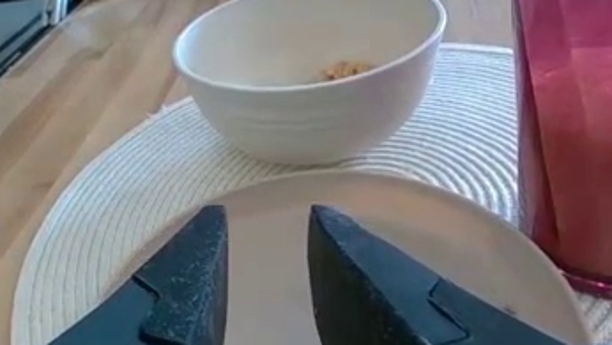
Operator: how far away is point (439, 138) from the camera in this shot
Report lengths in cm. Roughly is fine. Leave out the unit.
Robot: 34
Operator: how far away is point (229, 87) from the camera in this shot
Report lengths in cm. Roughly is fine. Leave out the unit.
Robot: 27
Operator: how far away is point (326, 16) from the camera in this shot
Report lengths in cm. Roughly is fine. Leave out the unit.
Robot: 38
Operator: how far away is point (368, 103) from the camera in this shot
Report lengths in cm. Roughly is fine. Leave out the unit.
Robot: 28
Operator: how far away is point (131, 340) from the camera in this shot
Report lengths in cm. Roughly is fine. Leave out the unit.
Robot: 6
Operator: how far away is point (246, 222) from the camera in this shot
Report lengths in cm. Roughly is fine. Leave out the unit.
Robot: 29
